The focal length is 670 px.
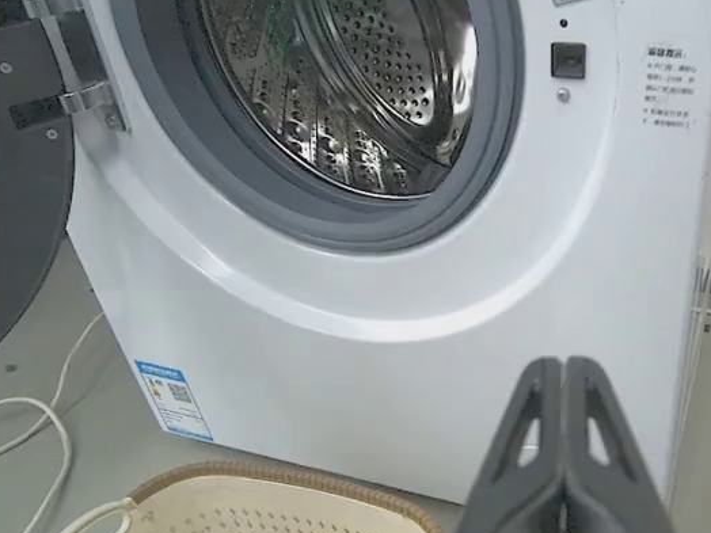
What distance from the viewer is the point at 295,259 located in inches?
25.30

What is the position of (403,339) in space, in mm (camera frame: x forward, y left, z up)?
(595, -41, -63)

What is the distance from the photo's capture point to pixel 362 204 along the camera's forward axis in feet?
1.995

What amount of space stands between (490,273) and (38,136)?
0.376 meters

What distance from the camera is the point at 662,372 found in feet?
1.538

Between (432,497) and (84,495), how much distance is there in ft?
1.359

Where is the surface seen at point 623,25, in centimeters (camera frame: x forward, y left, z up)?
(37.5, -15.2, 14.2)

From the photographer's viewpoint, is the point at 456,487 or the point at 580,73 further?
the point at 456,487

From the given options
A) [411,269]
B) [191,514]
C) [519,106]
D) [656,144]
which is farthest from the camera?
[191,514]

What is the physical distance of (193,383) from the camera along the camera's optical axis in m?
0.792

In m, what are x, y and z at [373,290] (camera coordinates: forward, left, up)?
(0.609, -0.017, -0.021)

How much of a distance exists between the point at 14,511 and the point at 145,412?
185 mm

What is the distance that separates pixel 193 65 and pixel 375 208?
7.89 inches

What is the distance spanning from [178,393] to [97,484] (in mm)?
165

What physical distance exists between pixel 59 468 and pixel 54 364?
26.1cm

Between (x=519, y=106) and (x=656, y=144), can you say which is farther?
(x=519, y=106)

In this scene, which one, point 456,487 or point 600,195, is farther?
point 456,487

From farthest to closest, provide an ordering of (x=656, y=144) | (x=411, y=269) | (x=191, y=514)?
1. (x=191, y=514)
2. (x=411, y=269)
3. (x=656, y=144)

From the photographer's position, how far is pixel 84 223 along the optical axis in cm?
73.5

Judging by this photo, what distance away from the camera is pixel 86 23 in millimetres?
624

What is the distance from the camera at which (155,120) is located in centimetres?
64.7

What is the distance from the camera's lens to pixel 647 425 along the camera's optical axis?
500 millimetres

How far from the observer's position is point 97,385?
41.69 inches
